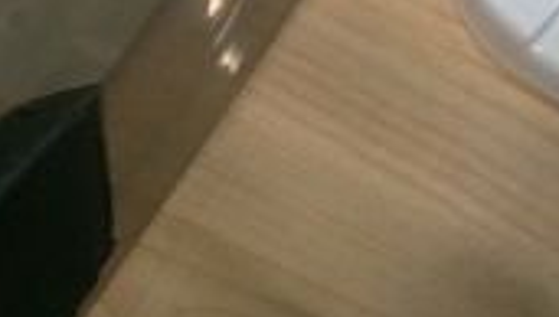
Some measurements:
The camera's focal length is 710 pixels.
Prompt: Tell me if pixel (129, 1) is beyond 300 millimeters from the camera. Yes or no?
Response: no

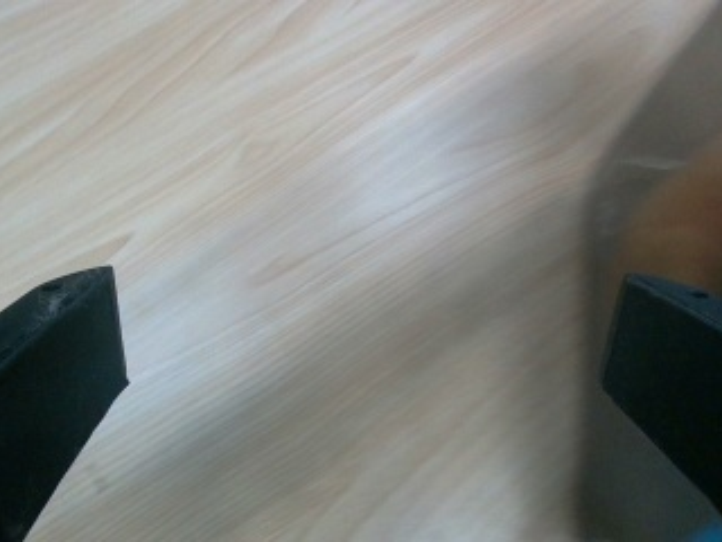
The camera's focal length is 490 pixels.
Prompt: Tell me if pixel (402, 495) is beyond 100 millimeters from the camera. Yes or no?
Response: yes

